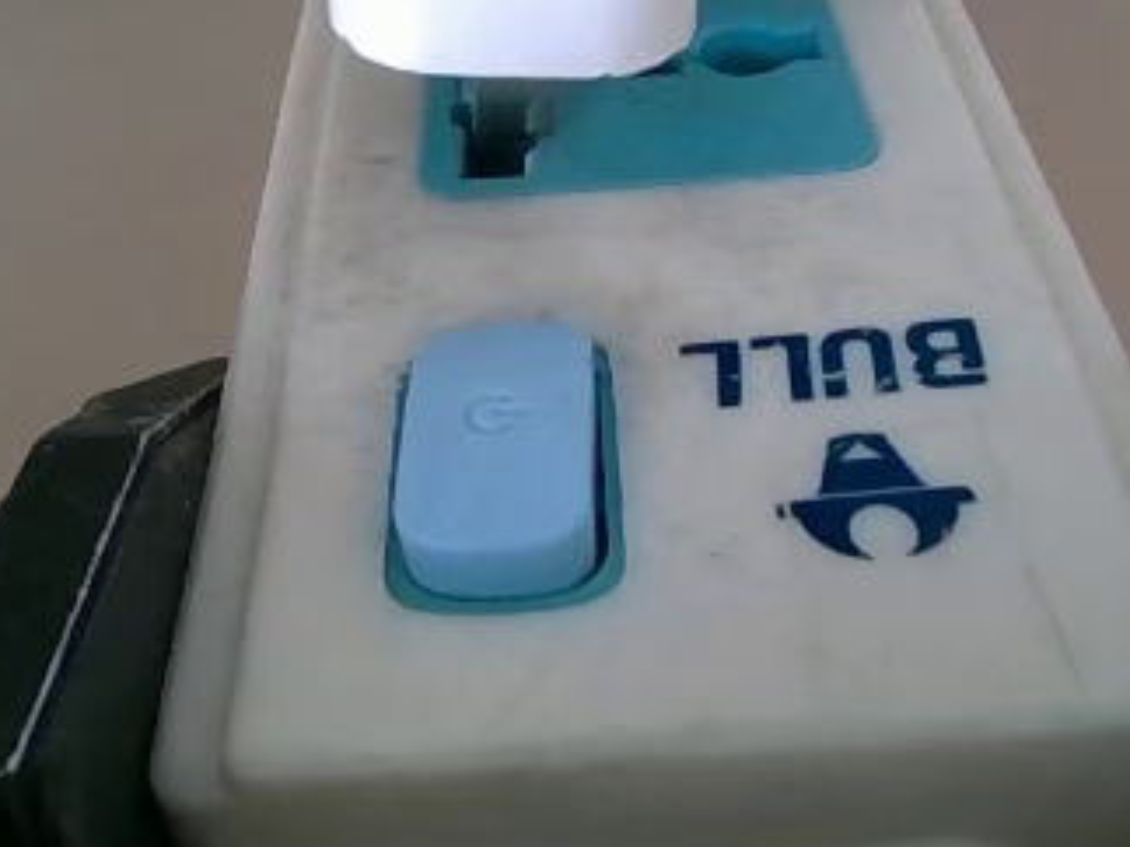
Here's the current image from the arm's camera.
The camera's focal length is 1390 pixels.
With x set to the small blue switch @ (495, 477)'s center column, would img[:, :x] contain the power strip @ (914, 677)'s center? -> no
If a strip of tape covers one side edge of the picture far enough to hide the power strip @ (914, 677) but not the small blue switch @ (495, 477), which edge is it on: right or left? -> right
